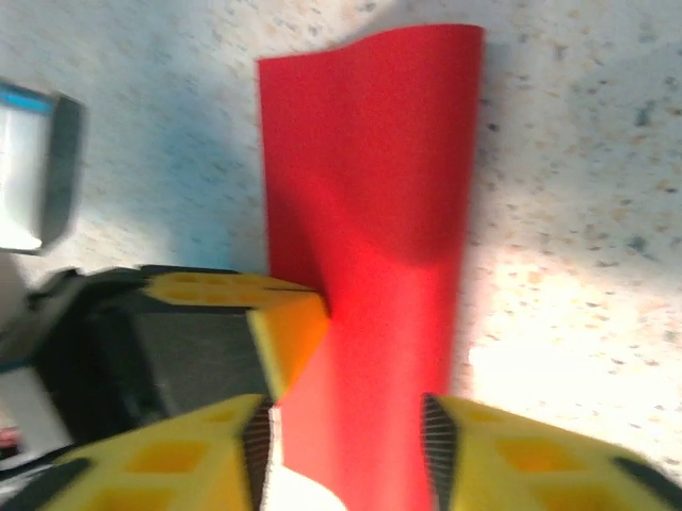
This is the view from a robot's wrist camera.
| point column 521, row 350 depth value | 131 millimetres. |
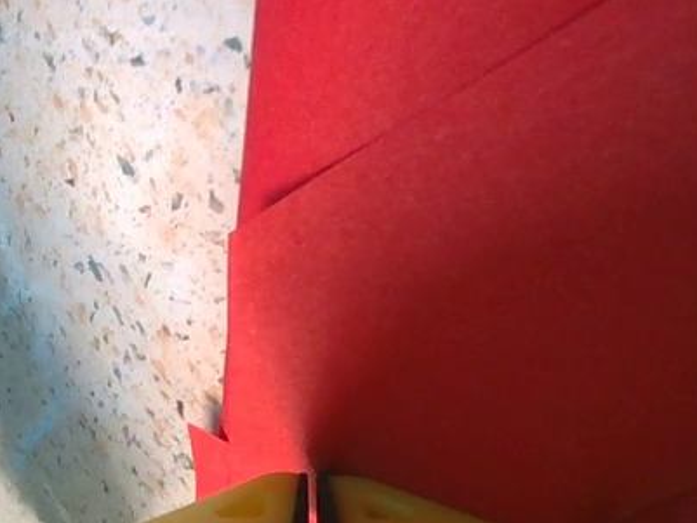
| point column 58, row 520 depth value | 188 millimetres. |
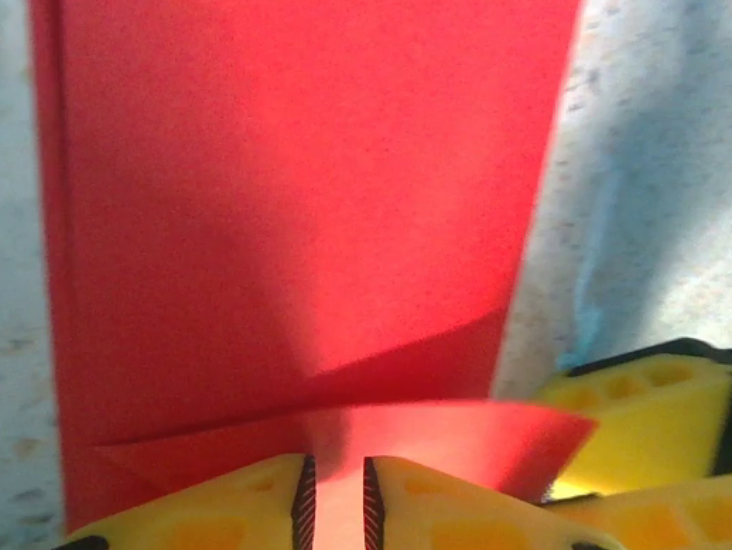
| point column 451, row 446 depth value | 120 millimetres. |
